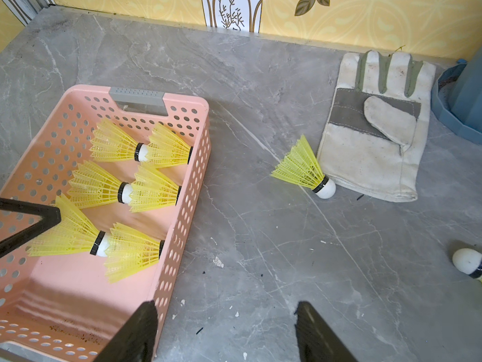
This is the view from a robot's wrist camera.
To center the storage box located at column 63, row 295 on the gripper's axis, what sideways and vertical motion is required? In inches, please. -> Left 7.9 inches; down 6.3 inches
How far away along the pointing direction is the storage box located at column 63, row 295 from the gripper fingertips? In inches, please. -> 5.3 inches
